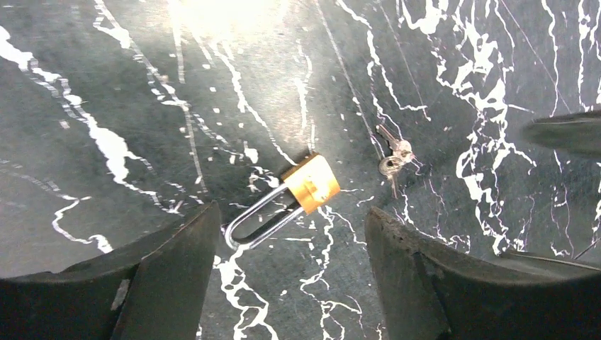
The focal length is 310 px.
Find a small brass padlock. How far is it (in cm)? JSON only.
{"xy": [310, 180], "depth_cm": 18.1}
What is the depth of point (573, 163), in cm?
27.9
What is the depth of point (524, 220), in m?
0.280
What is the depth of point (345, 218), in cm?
20.9
